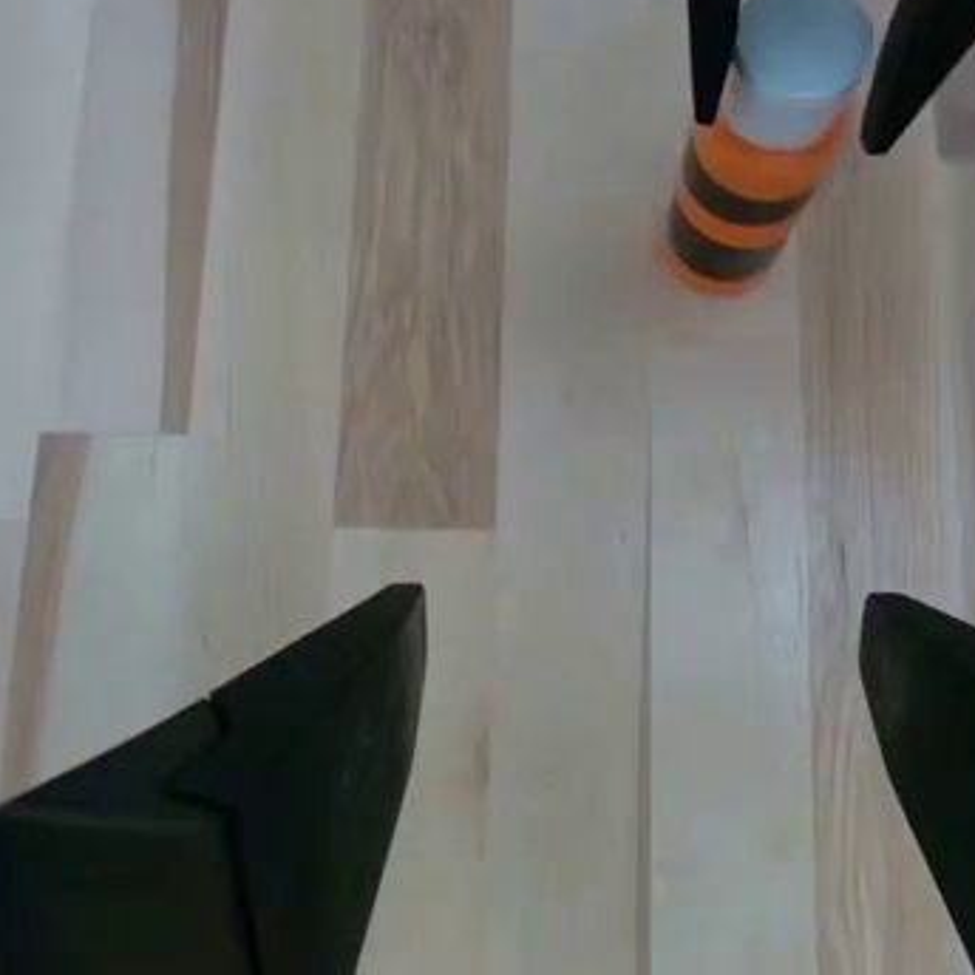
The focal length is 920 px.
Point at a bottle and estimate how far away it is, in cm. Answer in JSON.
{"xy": [761, 157], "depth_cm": 19.3}
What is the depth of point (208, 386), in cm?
26.8
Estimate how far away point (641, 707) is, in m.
0.25
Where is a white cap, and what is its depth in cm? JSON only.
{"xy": [803, 24], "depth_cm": 17.6}
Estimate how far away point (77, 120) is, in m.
0.28
